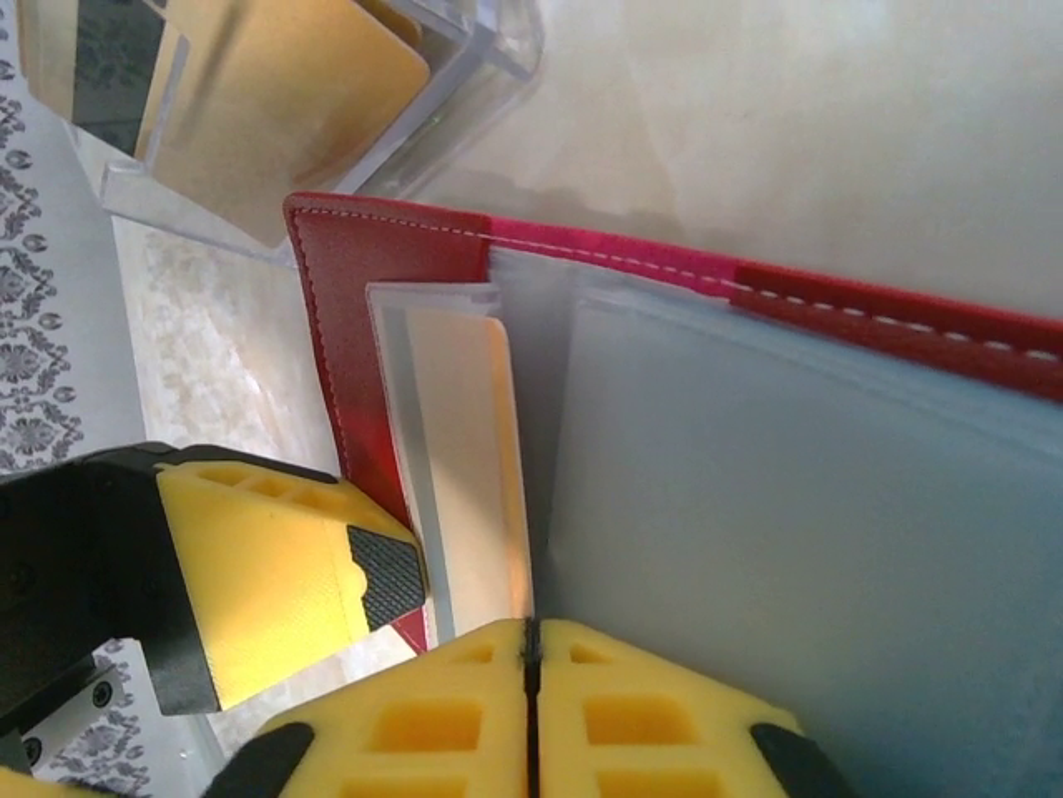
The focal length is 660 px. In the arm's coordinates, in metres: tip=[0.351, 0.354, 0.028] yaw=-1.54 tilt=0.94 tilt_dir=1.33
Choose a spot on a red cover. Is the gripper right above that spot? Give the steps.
Red cover: pixel (352, 241)
Going straight down, the gripper lands at: (589, 628)
Gap right in the image: about -0.059 m
Gap up in the image: about 0.058 m
Image right, in the arm's axes = (cos(yaw), sin(yaw)) = (cos(-1.54), sin(-1.54)) = (0.031, -1.000)
Image up, in the arm's axes = (-sin(yaw), cos(yaw)) = (1.000, 0.031)
Move = gap right * image right + gap up * image up = -0.059 * (0.031, -1.000) + 0.058 * (1.000, 0.031) = (0.056, 0.061) m
Target = tip + move = (0.351, 0.354) + (0.056, 0.061) = (0.407, 0.415) m
Length of the move = sqrt(0.056^2 + 0.061^2) = 0.083 m
Lined up (within 0.02 m)? 0.083 >= 0.02, so no
